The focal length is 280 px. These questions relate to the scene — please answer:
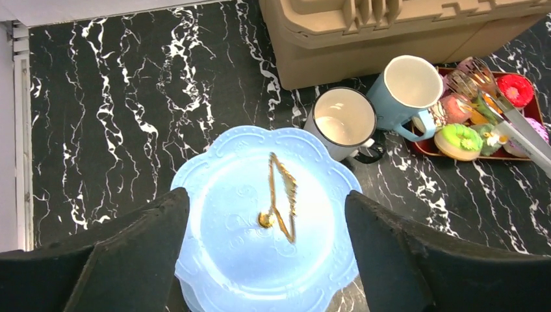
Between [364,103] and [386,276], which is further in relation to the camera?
[364,103]

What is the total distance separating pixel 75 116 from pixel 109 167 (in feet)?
0.350

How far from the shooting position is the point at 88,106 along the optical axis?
457 mm

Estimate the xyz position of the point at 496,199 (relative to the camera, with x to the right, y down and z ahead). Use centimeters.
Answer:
(37.5, 6.8, 46.0)

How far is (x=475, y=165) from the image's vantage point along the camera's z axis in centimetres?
47.6

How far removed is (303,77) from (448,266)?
409mm

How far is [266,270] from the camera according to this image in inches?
8.27

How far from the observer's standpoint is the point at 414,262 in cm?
7.6

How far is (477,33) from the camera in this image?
16.93 inches

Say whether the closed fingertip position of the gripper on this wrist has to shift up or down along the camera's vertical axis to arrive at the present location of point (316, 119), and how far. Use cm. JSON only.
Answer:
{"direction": "up", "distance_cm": 7.0}

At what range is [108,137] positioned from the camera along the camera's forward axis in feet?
1.459

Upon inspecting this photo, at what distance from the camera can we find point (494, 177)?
0.471m

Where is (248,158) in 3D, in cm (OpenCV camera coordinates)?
(-1.7, 0.0, 22.2)

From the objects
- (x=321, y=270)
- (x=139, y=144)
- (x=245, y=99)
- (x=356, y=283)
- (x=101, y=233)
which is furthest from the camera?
(x=245, y=99)

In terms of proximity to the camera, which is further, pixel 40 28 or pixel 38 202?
pixel 40 28

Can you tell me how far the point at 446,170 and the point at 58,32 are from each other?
71.6 cm

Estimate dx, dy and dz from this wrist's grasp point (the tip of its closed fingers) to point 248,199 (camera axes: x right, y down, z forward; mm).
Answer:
(-14, 13, 66)

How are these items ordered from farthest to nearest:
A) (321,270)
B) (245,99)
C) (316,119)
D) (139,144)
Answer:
(245,99) → (139,144) → (316,119) → (321,270)

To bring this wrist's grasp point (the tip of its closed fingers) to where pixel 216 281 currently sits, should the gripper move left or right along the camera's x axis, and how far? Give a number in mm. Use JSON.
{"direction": "left", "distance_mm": 36}

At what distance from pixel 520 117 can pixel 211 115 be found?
496 mm

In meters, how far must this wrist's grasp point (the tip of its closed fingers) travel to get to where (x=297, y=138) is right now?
0.088

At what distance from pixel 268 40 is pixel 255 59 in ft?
0.155

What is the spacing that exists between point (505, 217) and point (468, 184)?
0.245ft

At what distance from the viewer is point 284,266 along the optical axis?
8.38 inches

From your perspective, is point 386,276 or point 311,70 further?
point 311,70

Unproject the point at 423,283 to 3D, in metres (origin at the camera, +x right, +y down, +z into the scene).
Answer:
(0.039, 0.032, 0.071)

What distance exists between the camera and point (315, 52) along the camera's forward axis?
14.80 inches
